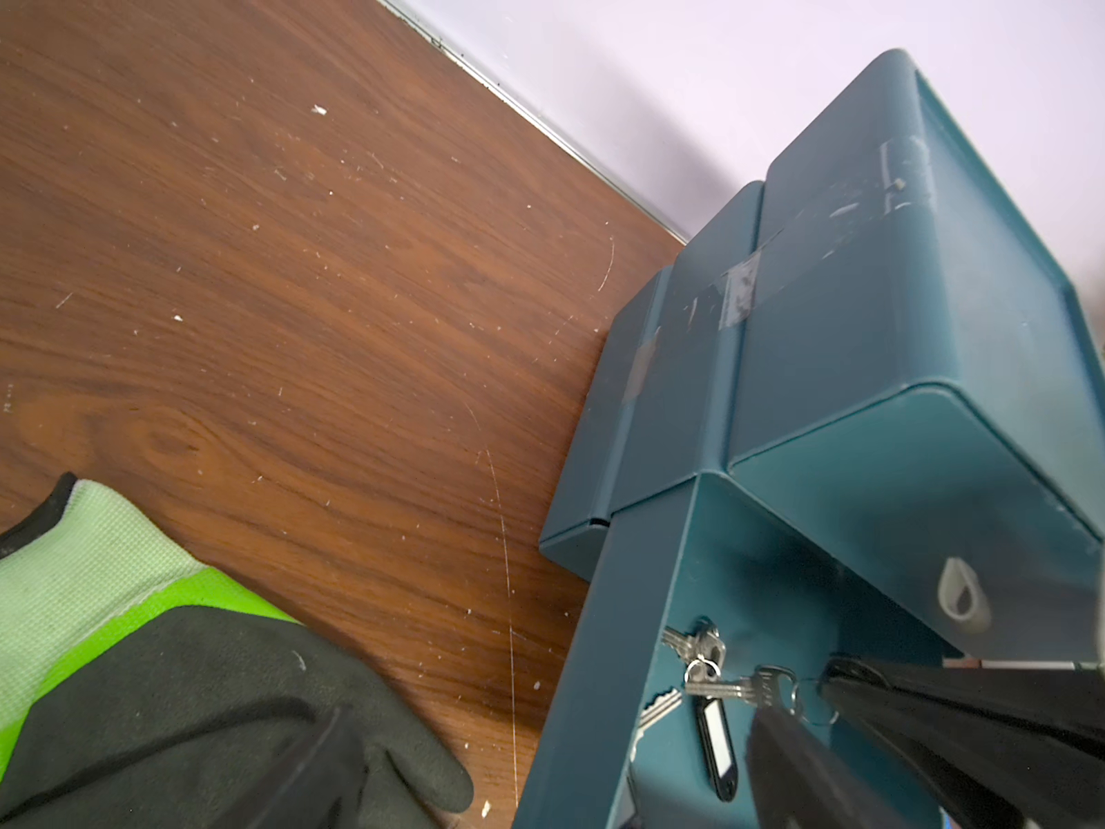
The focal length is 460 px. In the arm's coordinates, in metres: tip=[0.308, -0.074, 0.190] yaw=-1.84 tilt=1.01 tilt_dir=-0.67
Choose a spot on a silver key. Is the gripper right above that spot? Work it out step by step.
Silver key: pixel (665, 703)
Spot straight below the gripper: (374, 693)
Offset right in the picture: about 0.121 m
Offset up in the picture: about -0.005 m
Picture right, in the arm's axes = (cos(yaw), sin(yaw)) = (cos(-1.84), sin(-1.84)) = (-0.266, -0.964)
Picture up, in the arm's axes = (-sin(yaw), cos(yaw)) = (0.964, -0.266)
Move = offset right * picture right + offset up * picture up = 0.121 * (-0.266, -0.964) + (-0.005) * (0.964, -0.266) = (-0.037, -0.115) m
Target = tip + move = (0.308, -0.074) + (-0.037, -0.115) = (0.271, -0.189) m
Length of the move = sqrt((-0.037)^2 + (-0.115)^2) = 0.121 m
Lined up (within 0.02 m)? 0.121 >= 0.02, so no
